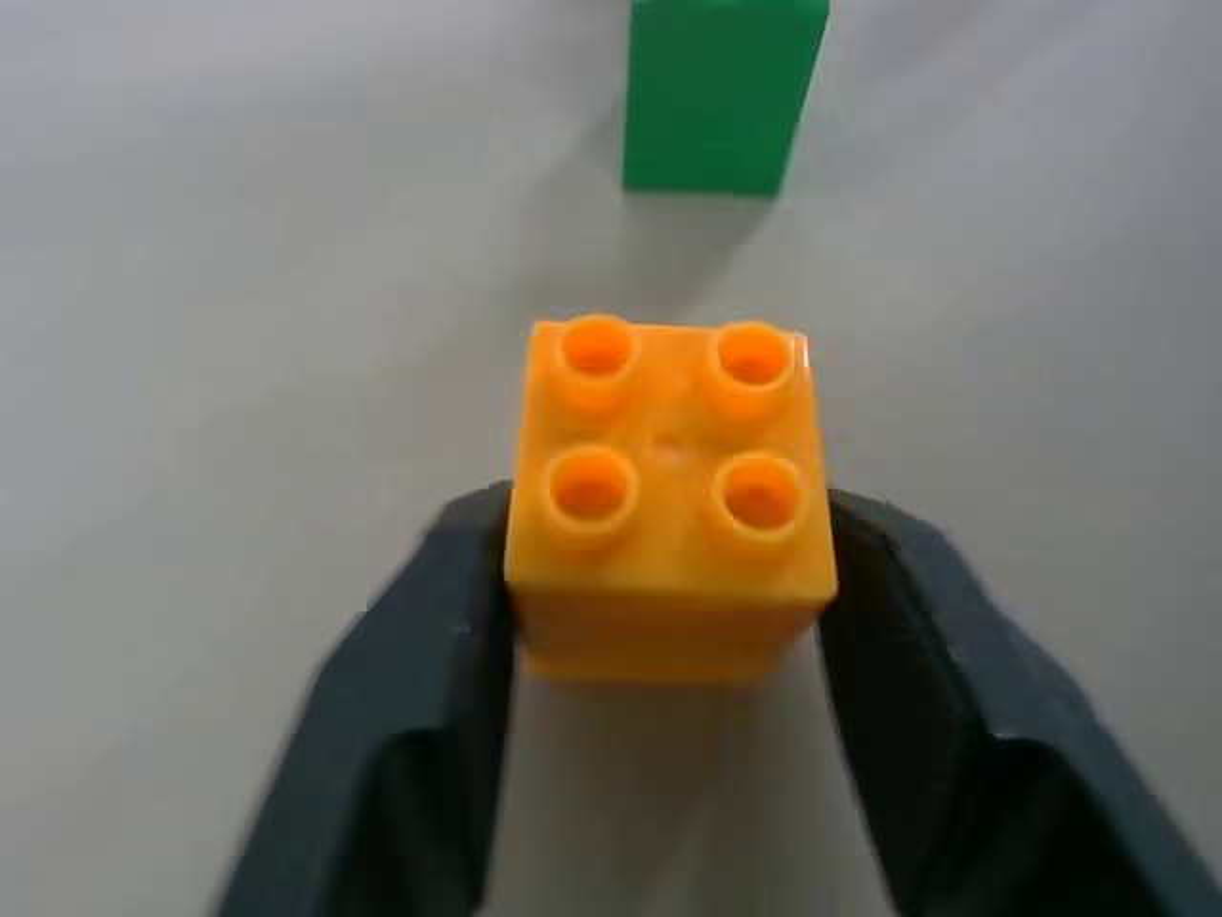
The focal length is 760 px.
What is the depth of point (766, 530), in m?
0.078
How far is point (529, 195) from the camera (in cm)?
14.5
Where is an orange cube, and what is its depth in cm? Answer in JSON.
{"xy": [669, 505], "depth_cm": 7.8}
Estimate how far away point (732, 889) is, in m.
0.080
